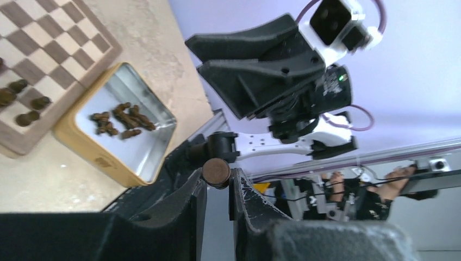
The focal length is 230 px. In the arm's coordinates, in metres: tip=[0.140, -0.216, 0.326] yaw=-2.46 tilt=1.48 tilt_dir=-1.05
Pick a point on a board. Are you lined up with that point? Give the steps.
Board: pixel (60, 48)
Going straight down, the gripper lands at: (3, 219)
Gap right in the picture ≈ -0.038 m, after correcting for the viewing angle (in raw pixels, the point is right of the landing spot)
Gap up in the picture ≈ 0.253 m
Picture right, in the arm's axes = (cos(yaw), sin(yaw)) = (cos(-2.46), sin(-2.46)) = (-0.777, -0.630)
Picture up, in the arm's axes = (-sin(yaw), cos(yaw)) = (0.630, -0.777)
Move = gap right × picture right + gap up × picture up = -0.038 × (-0.777, -0.630) + 0.253 × (0.630, -0.777) = (0.189, -0.173) m
Target = tip + move = (0.140, -0.216) + (0.189, -0.173) = (0.329, -0.389) m
Distance to move = √(0.189² + (-0.173)²) = 0.256 m
Lined up (within 0.02 m)? 0.256 ≥ 0.02, so no
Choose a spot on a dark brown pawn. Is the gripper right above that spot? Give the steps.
Dark brown pawn: pixel (39, 103)
Going straight down, the gripper lands at: (3, 219)
Gap right in the picture ≈ -0.029 m, after correcting for the viewing angle (in raw pixels, the point is right of the landing spot)
Gap up in the picture ≈ 0.142 m
Picture right, in the arm's axes = (cos(yaw), sin(yaw)) = (cos(-2.46), sin(-2.46)) = (-0.777, -0.630)
Picture up, in the arm's axes = (-sin(yaw), cos(yaw)) = (0.630, -0.777)
Move = gap right × picture right + gap up × picture up = -0.029 × (-0.777, -0.630) + 0.142 × (0.630, -0.777) = (0.112, -0.092) m
Target = tip + move = (0.140, -0.216) + (0.112, -0.092) = (0.252, -0.308) m
Distance to move = √(0.112² + (-0.092)²) = 0.145 m
Lined up (within 0.02 m)? 0.145 ≥ 0.02, so no
